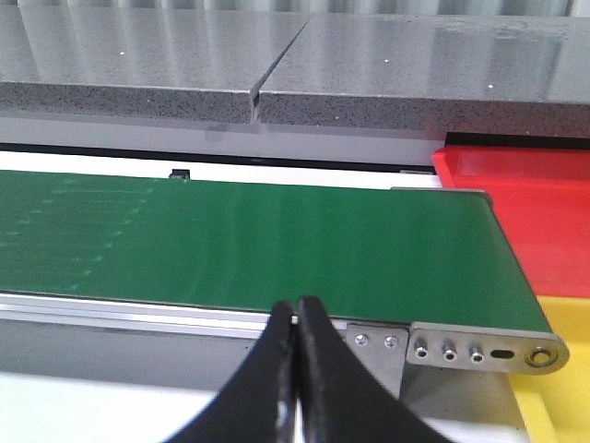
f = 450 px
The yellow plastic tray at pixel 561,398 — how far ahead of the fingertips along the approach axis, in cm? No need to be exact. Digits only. 13
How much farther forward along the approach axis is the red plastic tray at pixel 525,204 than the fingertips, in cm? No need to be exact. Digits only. 36
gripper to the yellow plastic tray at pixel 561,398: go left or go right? right
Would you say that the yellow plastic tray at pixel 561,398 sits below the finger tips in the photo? yes
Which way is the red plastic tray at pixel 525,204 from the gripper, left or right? right
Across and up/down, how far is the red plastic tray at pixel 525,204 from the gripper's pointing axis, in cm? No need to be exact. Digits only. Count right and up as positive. 24, -9
